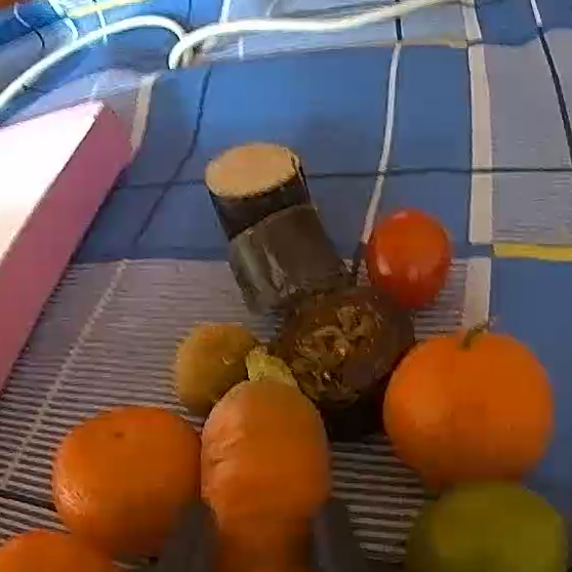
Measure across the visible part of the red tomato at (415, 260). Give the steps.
True span: about 2.5 cm
Endpoints: (369, 240), (447, 275)
Apparent span = sqrt((447 - 369)^2 + (275 - 240)^2) = 85 px
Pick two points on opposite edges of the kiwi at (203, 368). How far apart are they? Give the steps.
True span: about 2.6 cm
Endpoints: (177, 395), (244, 327)
Apparent span = sqrt((244 - 177)^2 + (395 - 327)^2) = 95 px
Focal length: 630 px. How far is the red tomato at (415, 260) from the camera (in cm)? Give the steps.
Distance from the camera = focal length * true span / apparent span = 630 * 2.5 / 85 = 18.5 cm
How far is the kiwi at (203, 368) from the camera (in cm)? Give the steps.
Distance from the camera = focal length * true span / apparent span = 630 * 2.6 / 95 = 17.2 cm
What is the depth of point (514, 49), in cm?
26.4
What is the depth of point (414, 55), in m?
0.281
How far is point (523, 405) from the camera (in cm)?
12.5
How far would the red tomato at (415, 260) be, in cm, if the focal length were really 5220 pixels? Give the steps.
Distance from the camera = focal length * true span / apparent span = 5220 * 2.5 / 85 = 153.5 cm
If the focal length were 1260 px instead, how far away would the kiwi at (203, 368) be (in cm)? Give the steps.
Distance from the camera = focal length * true span / apparent span = 1260 * 2.6 / 95 = 34.5 cm
